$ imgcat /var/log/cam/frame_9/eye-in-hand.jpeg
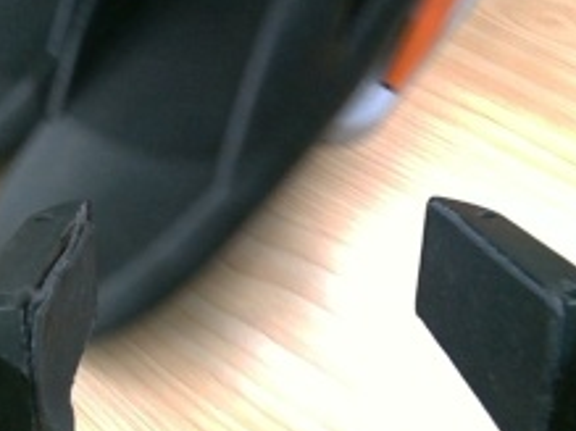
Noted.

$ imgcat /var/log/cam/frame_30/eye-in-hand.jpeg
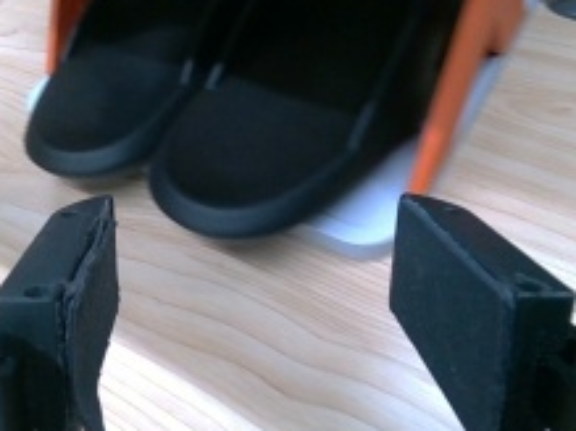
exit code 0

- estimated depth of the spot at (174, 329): 24.3 centimeters
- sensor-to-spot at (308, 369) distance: 22.8 centimeters
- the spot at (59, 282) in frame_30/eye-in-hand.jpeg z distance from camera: 7.0 centimeters
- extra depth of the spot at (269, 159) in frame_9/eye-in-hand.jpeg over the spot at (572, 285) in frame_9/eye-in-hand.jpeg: 9.4 centimeters
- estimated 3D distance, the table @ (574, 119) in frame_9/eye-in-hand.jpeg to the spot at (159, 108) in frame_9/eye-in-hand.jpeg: 17.2 centimeters
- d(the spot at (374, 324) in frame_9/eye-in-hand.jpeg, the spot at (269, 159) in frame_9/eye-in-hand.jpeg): 7.1 centimeters
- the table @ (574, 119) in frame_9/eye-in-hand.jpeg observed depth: 25.3 centimeters
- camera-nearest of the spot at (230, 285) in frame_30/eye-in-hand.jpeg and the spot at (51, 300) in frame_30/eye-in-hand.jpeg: The spot at (51, 300) in frame_30/eye-in-hand.jpeg
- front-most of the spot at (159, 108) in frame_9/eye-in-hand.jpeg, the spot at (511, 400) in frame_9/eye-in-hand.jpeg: The spot at (511, 400) in frame_9/eye-in-hand.jpeg
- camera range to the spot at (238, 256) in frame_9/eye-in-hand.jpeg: 21.0 centimeters
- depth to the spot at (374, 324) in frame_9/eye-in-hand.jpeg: 20.2 centimeters
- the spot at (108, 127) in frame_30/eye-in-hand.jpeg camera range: 26.8 centimeters
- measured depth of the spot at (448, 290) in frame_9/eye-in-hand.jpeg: 9.8 centimeters
